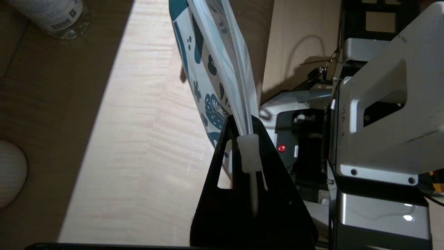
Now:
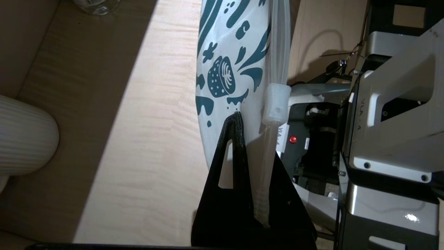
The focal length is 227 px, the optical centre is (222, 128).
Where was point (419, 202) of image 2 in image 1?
[409, 206]
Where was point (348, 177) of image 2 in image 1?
[336, 186]
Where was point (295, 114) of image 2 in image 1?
[282, 123]
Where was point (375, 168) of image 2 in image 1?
[362, 175]
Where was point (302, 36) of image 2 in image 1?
[284, 45]
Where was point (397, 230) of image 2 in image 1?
[390, 237]
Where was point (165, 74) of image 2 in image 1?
[138, 96]
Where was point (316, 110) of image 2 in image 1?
[303, 117]
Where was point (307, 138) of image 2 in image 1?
[296, 146]
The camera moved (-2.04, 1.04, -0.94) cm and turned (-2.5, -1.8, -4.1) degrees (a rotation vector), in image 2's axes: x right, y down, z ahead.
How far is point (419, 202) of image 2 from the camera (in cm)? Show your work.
In image 1: (409, 206)
Lens distortion: small
Without the rotation = (409, 206) rotated by (2.5, 1.8, 4.1) degrees = (412, 210)
Disparity in y = 210 - 202 = 8 px, too small to triangulate
Estimated depth ≈ 38.2 cm
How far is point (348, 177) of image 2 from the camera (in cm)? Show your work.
In image 1: (336, 186)
Lens distortion: small
Without the rotation = (336, 186) rotated by (2.5, 1.8, 4.1) degrees = (340, 185)
Disparity in x = 340 - 348 = -8 px, too small to triangulate
Estimated depth ≈ 41.6 cm
